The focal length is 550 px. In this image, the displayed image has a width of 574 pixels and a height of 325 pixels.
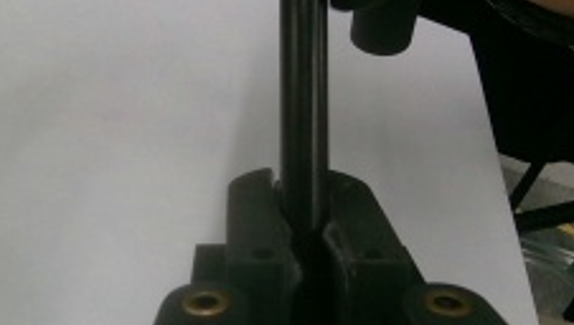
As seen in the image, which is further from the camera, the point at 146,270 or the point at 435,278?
the point at 435,278

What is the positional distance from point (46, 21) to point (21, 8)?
0.017 meters

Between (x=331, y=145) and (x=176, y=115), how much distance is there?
0.084 meters

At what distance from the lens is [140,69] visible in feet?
0.956

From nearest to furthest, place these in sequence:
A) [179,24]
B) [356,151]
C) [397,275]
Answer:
1. [397,275]
2. [356,151]
3. [179,24]

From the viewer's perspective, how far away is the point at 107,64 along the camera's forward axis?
285 millimetres

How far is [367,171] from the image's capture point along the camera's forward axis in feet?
0.965

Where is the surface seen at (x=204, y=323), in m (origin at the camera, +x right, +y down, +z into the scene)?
(-0.010, 0.020, 0.067)

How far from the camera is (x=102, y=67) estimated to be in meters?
0.283

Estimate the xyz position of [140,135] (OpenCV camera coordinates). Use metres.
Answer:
(-0.068, -0.012, 0.253)

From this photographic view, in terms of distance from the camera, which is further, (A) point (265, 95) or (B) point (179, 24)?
(B) point (179, 24)

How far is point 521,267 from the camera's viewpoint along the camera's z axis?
0.278 metres

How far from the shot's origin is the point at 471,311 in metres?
0.072

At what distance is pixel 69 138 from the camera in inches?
9.30

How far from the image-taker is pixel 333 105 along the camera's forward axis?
33.2cm

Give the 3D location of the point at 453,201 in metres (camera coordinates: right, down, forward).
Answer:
(0.088, 0.021, 0.301)

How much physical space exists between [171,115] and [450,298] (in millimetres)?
216

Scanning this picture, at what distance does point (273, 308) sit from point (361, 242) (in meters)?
0.017

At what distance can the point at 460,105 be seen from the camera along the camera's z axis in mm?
389

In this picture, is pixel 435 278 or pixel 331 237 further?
pixel 435 278

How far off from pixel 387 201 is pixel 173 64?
13.8cm

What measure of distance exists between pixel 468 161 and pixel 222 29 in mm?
172

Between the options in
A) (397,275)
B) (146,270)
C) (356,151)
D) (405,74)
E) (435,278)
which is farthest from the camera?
(405,74)
